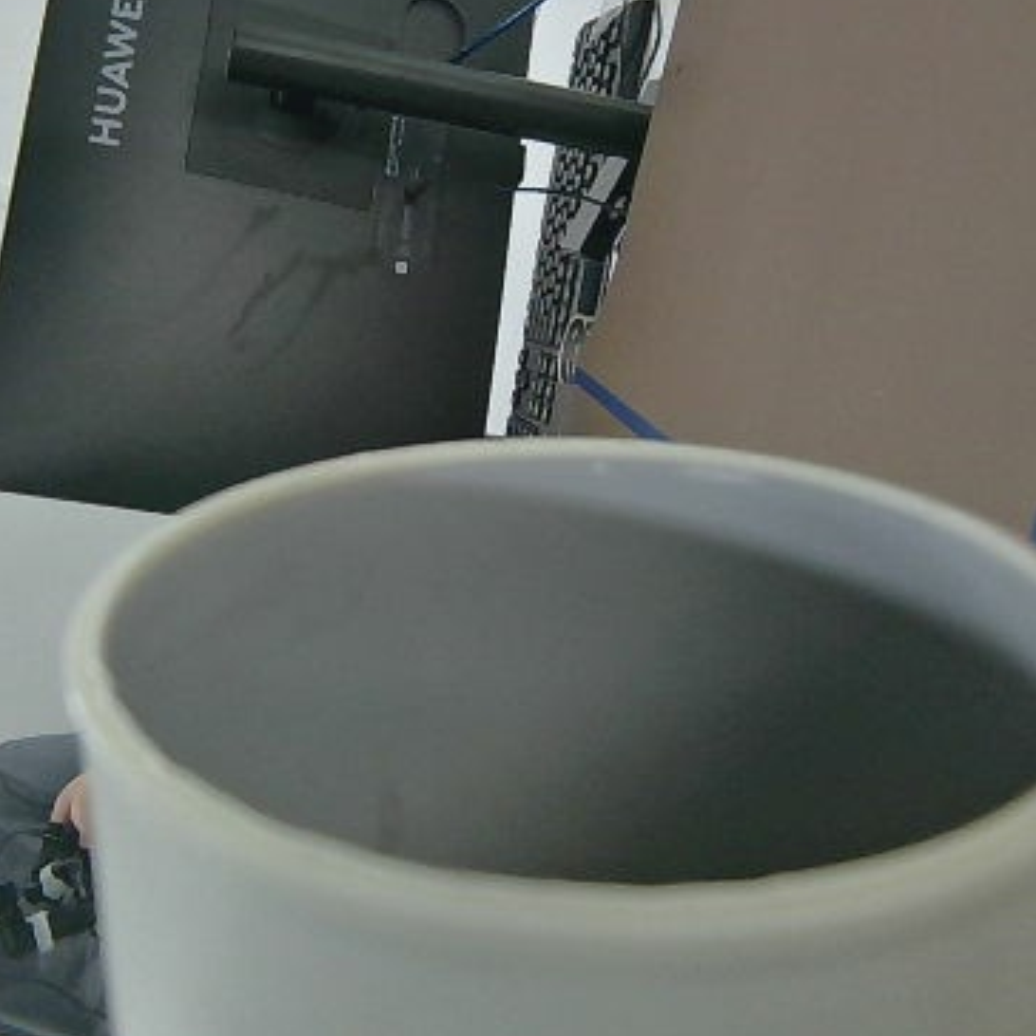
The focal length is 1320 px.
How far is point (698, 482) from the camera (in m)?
0.146
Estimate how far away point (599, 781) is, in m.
0.146
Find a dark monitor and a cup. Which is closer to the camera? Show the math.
Dark monitor: pixel (251, 274), depth ≈ 82.4 cm
Cup: pixel (510, 755), depth ≈ 14.6 cm
Compare the depths: 14.6 < 82.4
Answer: cup
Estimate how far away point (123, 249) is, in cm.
80.2
